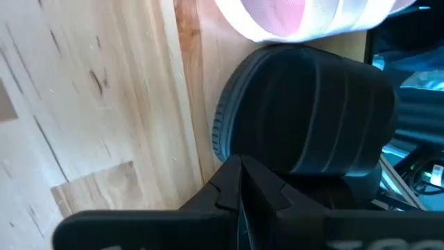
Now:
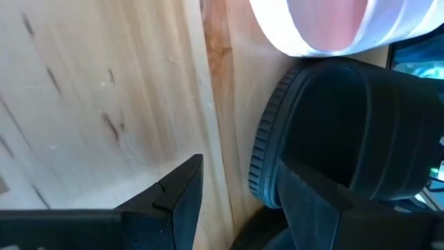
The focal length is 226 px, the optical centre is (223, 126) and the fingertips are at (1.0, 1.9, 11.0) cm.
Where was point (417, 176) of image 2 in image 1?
[370, 152]
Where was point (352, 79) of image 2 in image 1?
[303, 63]
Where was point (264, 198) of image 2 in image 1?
[225, 158]
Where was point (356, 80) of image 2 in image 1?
[307, 64]
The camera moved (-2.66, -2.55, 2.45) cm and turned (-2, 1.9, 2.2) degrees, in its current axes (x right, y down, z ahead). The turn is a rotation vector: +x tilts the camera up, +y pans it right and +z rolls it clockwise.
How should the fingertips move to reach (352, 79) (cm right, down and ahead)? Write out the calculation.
Same point in image 1: (303, 63)
Lens distortion: small
Without the rotation = (303, 63) rotated by (2, -1.9, -2.2) degrees = (293, 52)
Disparity in x = 293 - 352 = -59 px
Pixels from centre = 293 - 223 = 70 px
Depth = (focal length * move right - pixels from centre * move ahead) / disparity = (226 * (-2.66) - 70 * 2.45) / (-59) = (-601.16 - 171.5) / (-59) = -772.66 / (-59) = 13.1 cm
Right of the camera = (x - centre x) * depth / focal length = (352 - 223) * 13.1 / 226 = 7.5 cm
Down from the camera = (y - centre y) * depth / focal length = (79 - 126) * 13.1 / 226 = -2.7 cm
Offset = (right, down, depth) - fingertips = (7.5, -2.7, 13.1) - (1.0, 1.9, 11.0) = (6.5, -4.6, 2.1) cm
Is that point where the fingertips would close? no
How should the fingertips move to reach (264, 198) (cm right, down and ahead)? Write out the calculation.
Same point in image 1: (225, 158)
Lens distortion: small
Without the rotation = (225, 158) rotated by (2, -1.9, -2.2) degrees = (219, 150)
Disparity in y = 150 - 198 = -48 px
Pixels from centre = 150 - 126 = 24 px
Depth = (focal length * move down - pixels from centre * move ahead) / disparity = (226 * (-2.55) - 24 * 2.45) / (-48) = (-576.3 - 58.8) / (-48) = -635.1 / (-48) = 13.2 cm
Right of the camera = (x - centre x) * depth / focal length = (264 - 223) * 13.2 / 226 = 2.4 cm
Down from the camera = (y - centre y) * depth / focal length = (198 - 126) * 13.2 / 226 = 4.2 cm
Offset = (right, down, depth) - fingertips = (2.4, 4.2, 13.2) - (1.0, 1.9, 11.0) = (1.4, 2.3, 2.2) cm
Is that point where the fingertips would close? no
